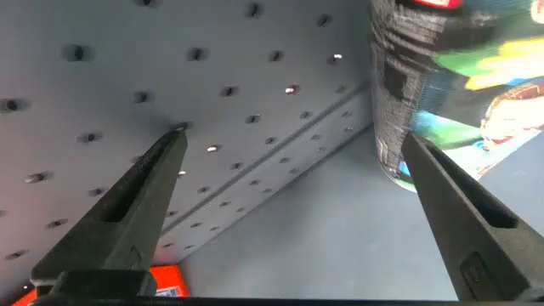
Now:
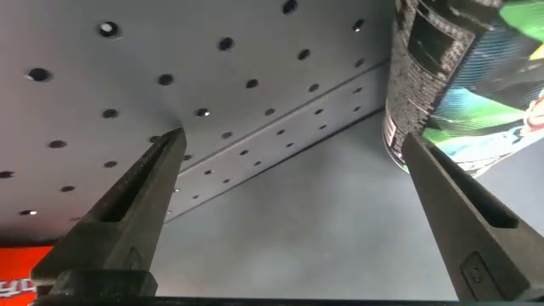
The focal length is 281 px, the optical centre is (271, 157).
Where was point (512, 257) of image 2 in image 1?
on the gripper
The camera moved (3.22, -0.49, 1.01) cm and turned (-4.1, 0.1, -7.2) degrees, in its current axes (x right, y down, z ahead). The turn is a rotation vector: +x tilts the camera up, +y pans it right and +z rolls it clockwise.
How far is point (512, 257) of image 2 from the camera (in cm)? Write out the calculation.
Same point in image 1: it moves with the camera, so can't triangulate
Depth ≈ 6.8 cm
